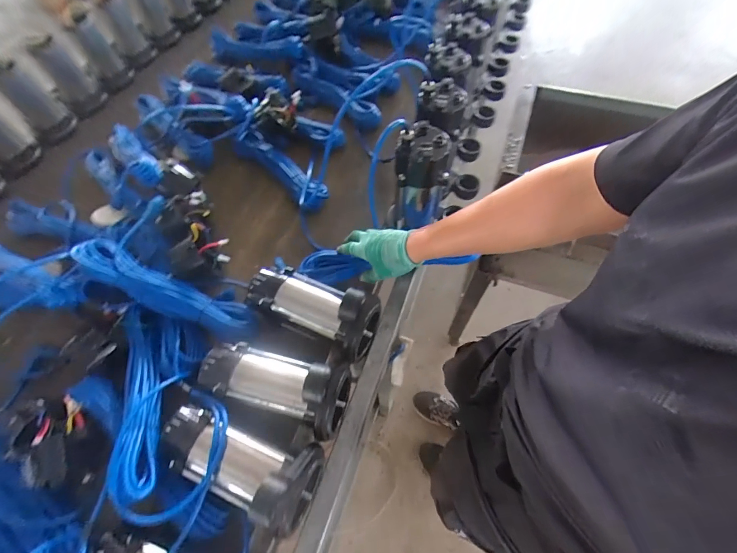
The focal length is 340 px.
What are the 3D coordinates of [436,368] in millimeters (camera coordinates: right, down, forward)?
(276, 371, 1392)

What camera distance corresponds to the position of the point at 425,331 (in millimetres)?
1443

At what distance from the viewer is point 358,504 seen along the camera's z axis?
120.1 cm

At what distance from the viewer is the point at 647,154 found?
0.303 meters

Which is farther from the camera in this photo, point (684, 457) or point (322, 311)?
point (322, 311)

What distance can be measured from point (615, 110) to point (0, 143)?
1.657 metres

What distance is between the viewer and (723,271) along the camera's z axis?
0.187m

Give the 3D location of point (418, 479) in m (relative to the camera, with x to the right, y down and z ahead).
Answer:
(0.183, 0.740, 1.252)

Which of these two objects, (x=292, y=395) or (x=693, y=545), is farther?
(x=292, y=395)

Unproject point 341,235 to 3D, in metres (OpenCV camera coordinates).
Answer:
(-0.067, -0.101, 0.846)

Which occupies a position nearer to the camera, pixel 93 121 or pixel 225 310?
pixel 225 310

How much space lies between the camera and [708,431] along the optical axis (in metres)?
0.167

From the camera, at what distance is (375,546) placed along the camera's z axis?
114.5 cm

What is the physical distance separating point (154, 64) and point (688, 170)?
147.0 cm

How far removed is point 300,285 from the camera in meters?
0.626

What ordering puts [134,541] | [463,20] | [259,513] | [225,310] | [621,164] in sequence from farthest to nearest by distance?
[463,20] → [225,310] → [134,541] → [259,513] → [621,164]

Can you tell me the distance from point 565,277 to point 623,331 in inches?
24.60

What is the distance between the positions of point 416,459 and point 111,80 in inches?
64.36

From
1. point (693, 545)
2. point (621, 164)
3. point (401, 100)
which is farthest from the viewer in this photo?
point (401, 100)

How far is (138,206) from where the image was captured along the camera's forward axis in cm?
77.1

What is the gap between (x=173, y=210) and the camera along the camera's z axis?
0.731m

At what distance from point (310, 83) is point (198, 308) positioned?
798 mm

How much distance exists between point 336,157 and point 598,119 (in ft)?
2.587
